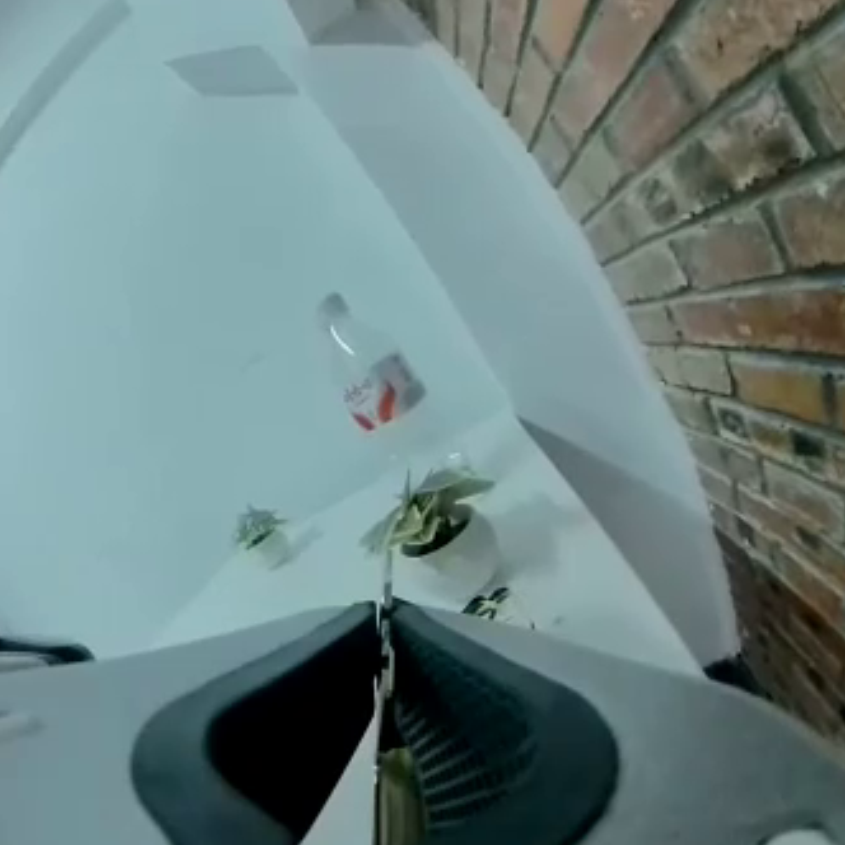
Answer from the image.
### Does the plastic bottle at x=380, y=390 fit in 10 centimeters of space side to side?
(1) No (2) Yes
2

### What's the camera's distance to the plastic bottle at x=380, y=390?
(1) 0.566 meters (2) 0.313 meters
2

